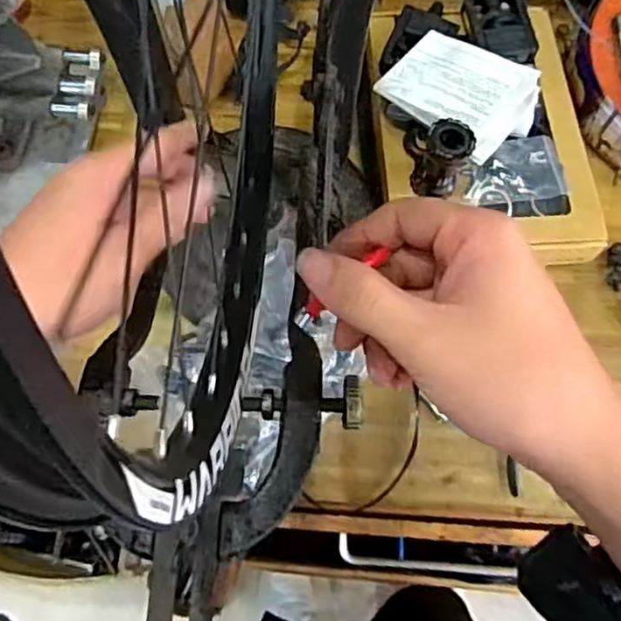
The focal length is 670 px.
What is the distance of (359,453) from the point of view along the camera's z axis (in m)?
0.68

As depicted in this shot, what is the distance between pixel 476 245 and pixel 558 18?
733 mm

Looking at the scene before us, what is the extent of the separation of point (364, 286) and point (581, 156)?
55.6 centimetres

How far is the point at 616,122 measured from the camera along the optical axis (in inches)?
28.09

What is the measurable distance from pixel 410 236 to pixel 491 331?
61 mm

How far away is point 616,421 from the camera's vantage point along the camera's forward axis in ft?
0.78

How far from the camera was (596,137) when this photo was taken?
2.478 feet

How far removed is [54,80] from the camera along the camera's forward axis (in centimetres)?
68.2

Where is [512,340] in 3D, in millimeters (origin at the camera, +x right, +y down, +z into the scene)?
(69, 8, 235)

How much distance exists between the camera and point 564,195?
68.4 centimetres

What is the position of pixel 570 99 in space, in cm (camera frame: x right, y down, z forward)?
(29.6, -24.4, 72.9)

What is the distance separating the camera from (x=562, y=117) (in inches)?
28.47

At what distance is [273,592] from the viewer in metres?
1.37

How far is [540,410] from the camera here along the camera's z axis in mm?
235

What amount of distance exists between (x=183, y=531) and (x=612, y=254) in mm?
592

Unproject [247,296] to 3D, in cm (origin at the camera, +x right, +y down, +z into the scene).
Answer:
(-3.9, -1.3, 42.3)
